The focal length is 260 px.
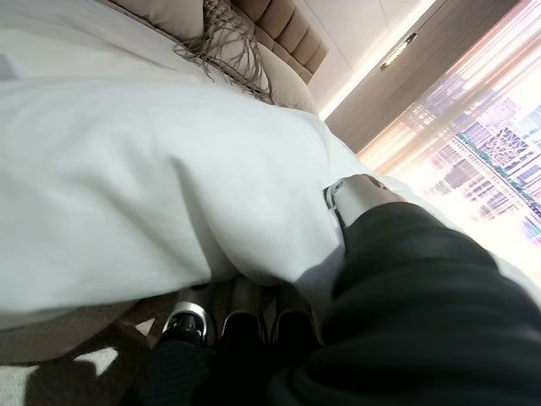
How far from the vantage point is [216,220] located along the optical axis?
3.09 inches

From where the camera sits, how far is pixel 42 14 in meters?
0.454

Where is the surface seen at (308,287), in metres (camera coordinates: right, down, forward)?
(0.013, 0.025, 0.081)

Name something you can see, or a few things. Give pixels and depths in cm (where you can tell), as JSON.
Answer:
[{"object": "white cloth", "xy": [128, 186], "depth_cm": 7.5}, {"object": "fringed cushion", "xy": [224, 42]}]

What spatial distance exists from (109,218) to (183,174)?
0.025m

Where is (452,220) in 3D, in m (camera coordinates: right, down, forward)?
(1.756, 0.135, 2.451)

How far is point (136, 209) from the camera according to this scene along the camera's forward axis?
2.98 inches

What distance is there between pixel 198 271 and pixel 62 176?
0.048 meters

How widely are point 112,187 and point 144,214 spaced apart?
0.037ft

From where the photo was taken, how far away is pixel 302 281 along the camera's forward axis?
82mm

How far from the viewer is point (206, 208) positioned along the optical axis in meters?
0.078

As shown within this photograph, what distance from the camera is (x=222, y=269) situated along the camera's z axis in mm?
89

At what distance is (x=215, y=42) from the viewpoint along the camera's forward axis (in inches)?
38.46

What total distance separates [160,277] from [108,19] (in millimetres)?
806

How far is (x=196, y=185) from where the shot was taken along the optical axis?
0.257 ft
